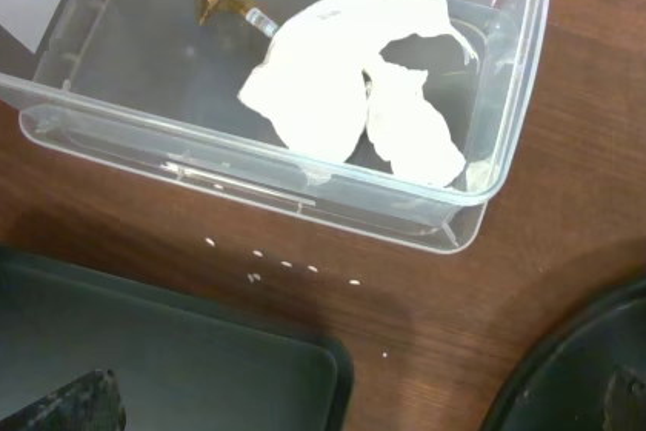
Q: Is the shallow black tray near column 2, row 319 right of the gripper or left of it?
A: That's left.
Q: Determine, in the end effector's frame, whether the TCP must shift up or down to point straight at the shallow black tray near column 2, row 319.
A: The gripper should go down.
